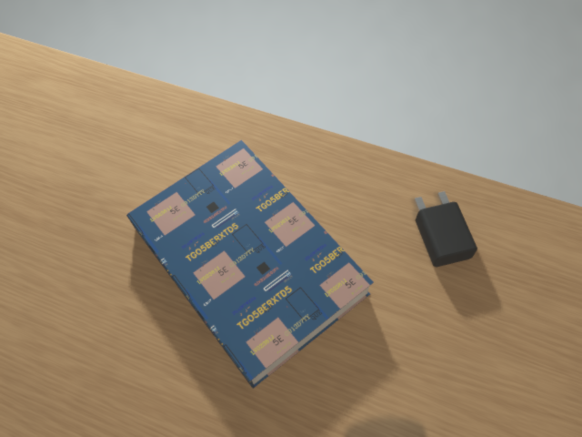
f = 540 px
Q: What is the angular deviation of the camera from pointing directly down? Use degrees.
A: ~28 deg
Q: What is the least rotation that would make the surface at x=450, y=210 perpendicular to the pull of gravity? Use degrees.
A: ~0 deg
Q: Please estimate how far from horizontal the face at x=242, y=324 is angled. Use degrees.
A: ~0 deg
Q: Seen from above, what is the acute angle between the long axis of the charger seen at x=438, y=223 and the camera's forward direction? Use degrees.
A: ~10 deg
